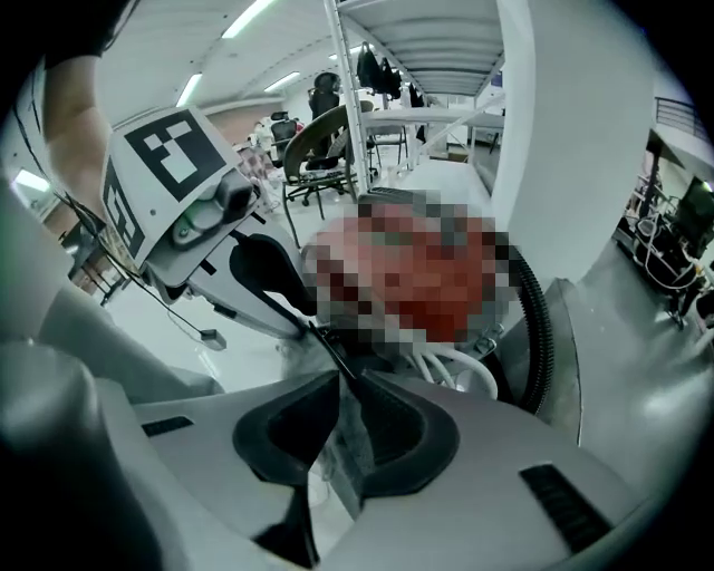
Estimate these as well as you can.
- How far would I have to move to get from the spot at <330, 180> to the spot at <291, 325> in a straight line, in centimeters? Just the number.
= 76.4
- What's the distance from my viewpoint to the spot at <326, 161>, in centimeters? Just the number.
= 69.4
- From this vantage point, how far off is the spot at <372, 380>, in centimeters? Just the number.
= 9.3
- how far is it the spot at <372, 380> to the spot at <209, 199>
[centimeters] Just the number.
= 16.7
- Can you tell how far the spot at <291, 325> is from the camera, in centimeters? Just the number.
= 14.1
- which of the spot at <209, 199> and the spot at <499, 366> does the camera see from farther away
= spot at <499, 366>
